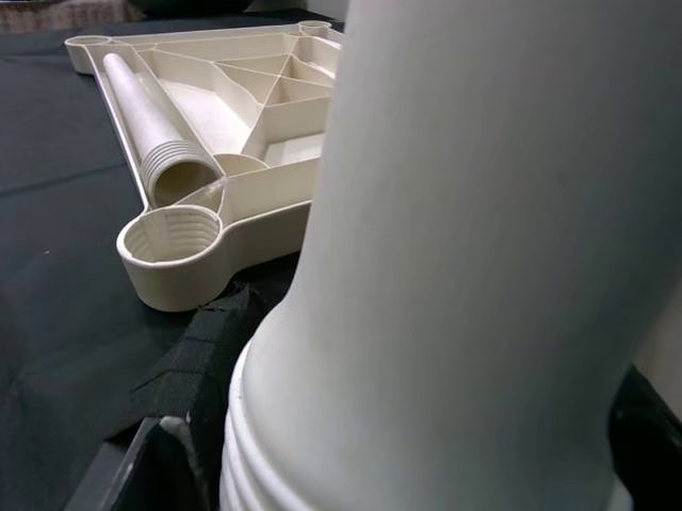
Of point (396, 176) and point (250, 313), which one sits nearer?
point (396, 176)

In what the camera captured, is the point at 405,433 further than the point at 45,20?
No

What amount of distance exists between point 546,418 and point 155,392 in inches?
2.26

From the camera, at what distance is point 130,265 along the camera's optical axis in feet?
0.713

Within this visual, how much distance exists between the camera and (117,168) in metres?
0.366

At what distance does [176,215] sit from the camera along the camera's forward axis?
0.824 feet

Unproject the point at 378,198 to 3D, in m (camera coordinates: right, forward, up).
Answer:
(0.005, 0.058, 0.007)

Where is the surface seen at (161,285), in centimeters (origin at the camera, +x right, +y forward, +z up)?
(-9.4, 22.1, -1.7)

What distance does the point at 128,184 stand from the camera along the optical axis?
345 millimetres

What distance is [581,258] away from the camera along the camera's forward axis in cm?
5.3

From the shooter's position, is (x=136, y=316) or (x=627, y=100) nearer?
(x=627, y=100)

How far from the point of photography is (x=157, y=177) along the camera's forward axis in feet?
0.870

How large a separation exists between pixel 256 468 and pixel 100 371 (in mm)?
186

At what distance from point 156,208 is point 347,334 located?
23.7 cm

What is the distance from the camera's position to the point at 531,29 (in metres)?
0.046

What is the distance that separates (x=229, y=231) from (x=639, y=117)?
0.211 m

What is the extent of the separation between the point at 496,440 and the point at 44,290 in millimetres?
277

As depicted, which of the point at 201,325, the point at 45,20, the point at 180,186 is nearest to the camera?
the point at 201,325

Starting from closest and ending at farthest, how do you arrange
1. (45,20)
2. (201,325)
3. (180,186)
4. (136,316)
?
1. (201,325)
2. (136,316)
3. (180,186)
4. (45,20)

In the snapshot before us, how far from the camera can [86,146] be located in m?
0.399

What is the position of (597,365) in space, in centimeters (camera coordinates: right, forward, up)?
(3.6, 6.1, -1.6)

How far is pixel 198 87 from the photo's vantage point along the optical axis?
1.610 ft

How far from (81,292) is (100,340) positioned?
0.044m
